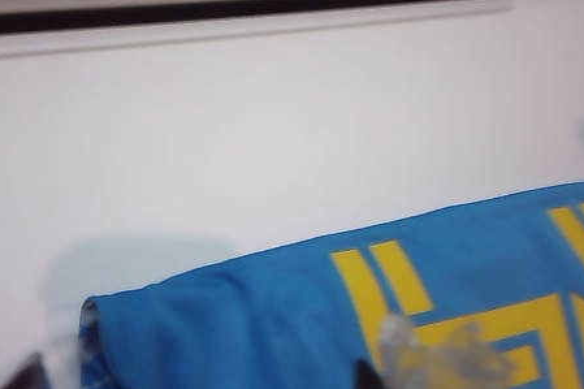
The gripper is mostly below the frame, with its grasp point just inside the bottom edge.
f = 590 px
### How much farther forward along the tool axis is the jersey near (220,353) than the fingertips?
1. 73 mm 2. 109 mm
2

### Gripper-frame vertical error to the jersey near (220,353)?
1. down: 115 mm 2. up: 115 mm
1

